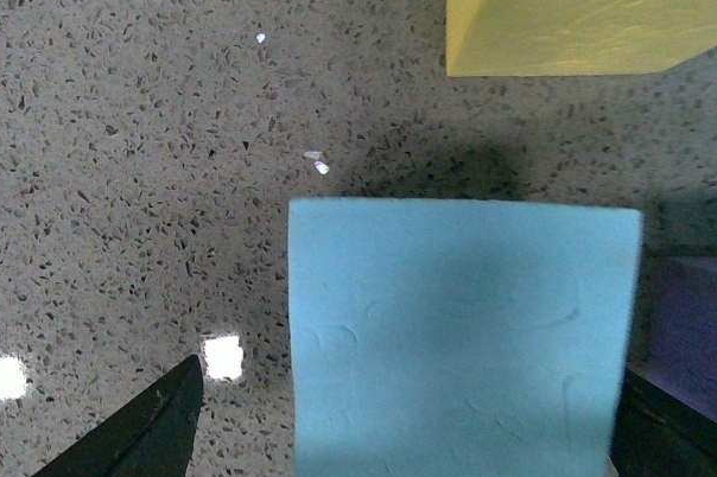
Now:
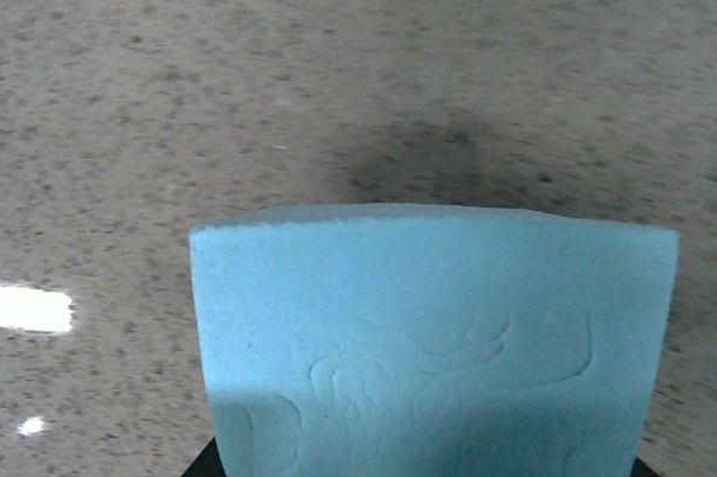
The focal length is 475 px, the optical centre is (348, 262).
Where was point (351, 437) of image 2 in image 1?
moved
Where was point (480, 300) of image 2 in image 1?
moved
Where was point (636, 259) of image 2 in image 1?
moved
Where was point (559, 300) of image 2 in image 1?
moved
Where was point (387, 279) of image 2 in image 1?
moved
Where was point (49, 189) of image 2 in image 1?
out of view
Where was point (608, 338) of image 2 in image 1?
moved
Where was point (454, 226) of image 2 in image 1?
moved
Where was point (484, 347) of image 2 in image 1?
moved
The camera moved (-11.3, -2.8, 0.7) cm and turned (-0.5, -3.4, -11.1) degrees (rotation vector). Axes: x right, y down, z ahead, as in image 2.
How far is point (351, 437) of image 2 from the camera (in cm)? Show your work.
In image 1: it moved, so can't triangulate
Depth by eye ≈ 6.1 cm
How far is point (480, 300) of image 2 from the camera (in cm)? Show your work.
In image 1: it moved, so can't triangulate
Depth by eye ≈ 5.7 cm
